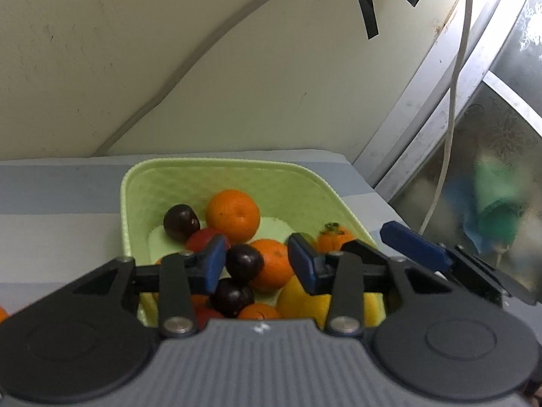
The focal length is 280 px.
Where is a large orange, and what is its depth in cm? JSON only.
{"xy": [232, 212], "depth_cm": 19.9}
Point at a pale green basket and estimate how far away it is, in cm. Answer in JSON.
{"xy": [287, 192], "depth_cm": 25.9}
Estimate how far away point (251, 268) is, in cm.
15.3
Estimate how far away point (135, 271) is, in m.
0.09
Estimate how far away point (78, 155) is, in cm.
23.6
